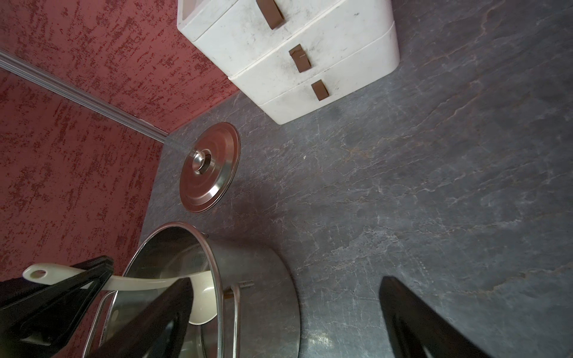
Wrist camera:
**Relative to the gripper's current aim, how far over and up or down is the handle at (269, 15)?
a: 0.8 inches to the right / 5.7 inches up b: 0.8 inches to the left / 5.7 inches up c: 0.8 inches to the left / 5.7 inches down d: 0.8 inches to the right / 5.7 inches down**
b: 0.8 inches to the left / 5.7 inches up

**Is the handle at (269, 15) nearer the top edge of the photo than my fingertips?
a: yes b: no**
a: yes

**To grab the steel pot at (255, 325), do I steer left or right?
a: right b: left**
b: left

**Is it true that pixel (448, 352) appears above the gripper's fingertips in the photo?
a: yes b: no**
b: no

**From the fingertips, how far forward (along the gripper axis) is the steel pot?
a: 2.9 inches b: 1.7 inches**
a: 2.9 inches

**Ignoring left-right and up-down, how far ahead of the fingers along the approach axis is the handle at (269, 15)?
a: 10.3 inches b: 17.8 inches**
a: 10.3 inches

